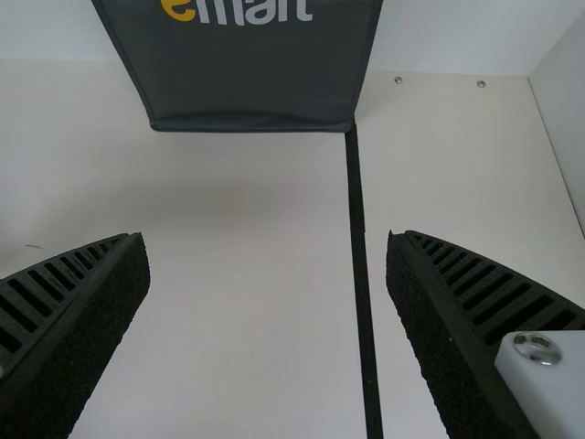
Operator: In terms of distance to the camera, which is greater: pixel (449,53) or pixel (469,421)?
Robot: pixel (449,53)
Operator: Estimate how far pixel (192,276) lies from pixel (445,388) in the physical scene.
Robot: about 393 mm
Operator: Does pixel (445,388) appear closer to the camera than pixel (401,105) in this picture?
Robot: yes
